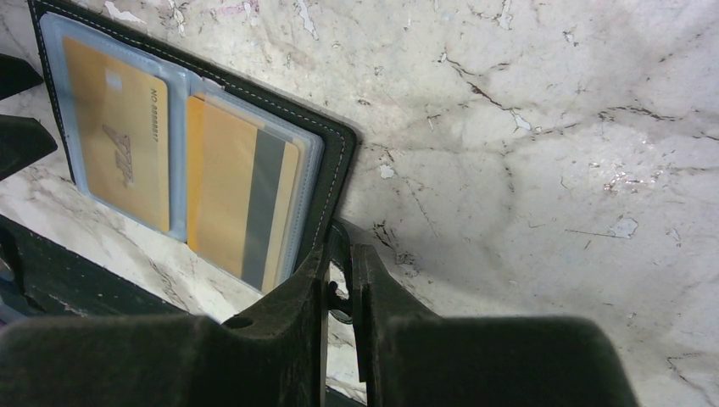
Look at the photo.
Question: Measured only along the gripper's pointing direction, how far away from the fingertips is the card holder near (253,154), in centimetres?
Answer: Looks like 2.7 cm.

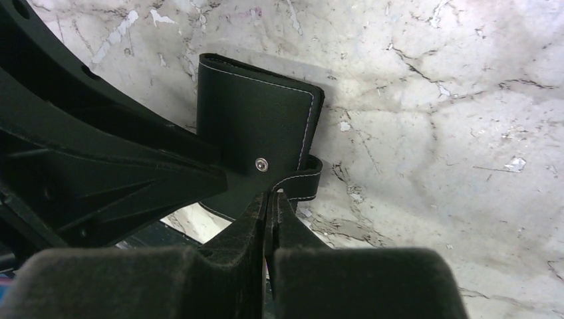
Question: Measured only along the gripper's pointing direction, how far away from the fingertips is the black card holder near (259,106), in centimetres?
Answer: Looks like 4.0 cm.

